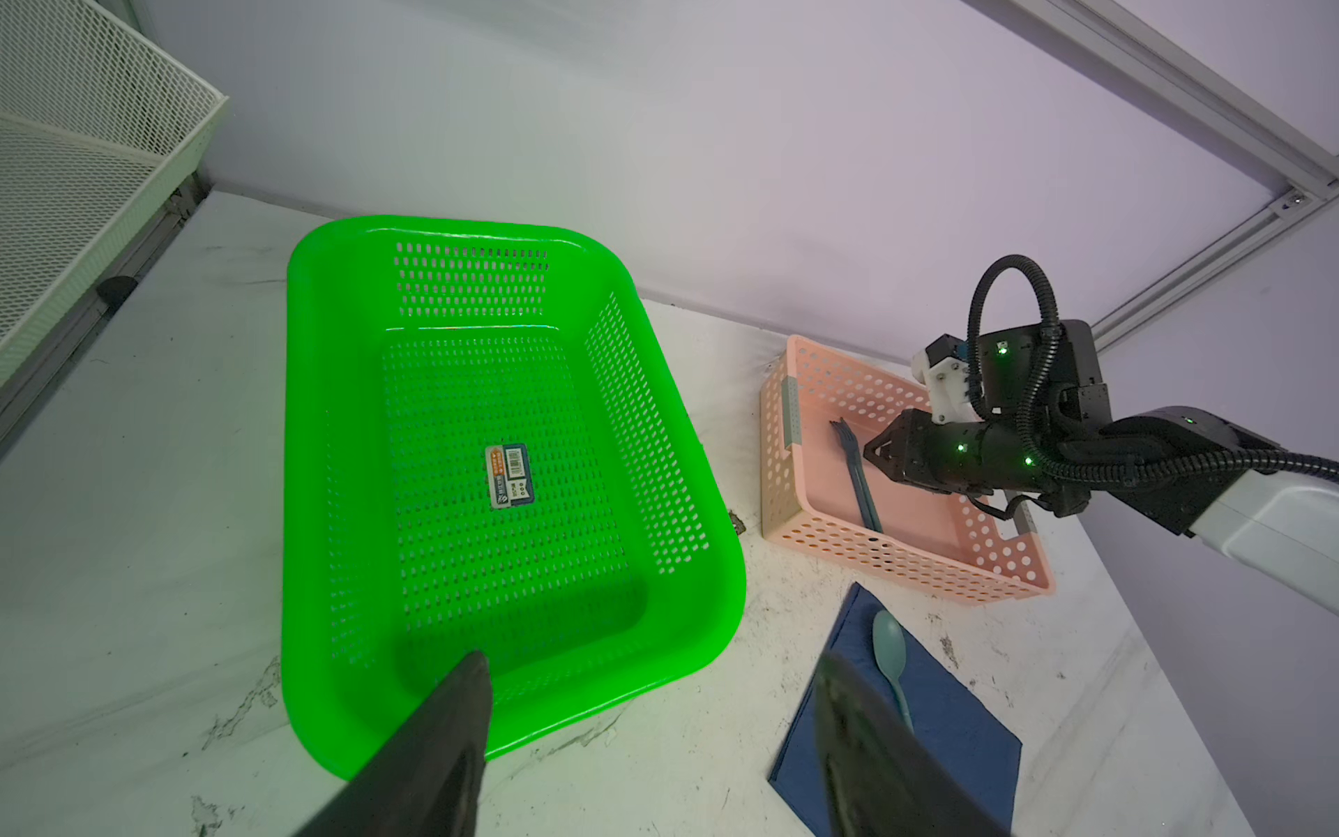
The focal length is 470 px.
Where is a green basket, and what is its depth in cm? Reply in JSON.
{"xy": [297, 363], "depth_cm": 29.5}
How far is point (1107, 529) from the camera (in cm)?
69.6
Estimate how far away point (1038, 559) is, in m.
0.476
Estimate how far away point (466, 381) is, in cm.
43.6
